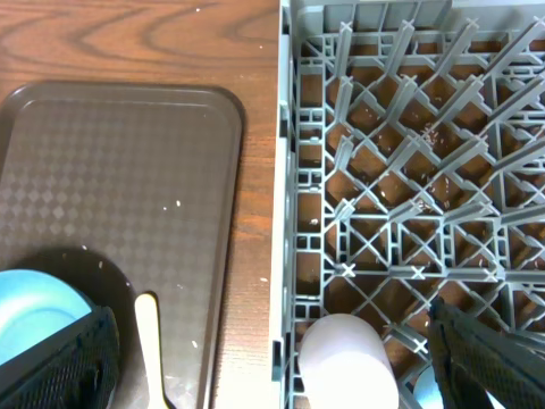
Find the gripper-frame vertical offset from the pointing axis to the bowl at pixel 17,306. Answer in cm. down by 19.3
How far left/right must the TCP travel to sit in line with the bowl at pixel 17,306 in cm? left by 26.8
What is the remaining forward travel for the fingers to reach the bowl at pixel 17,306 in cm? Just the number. 23.6
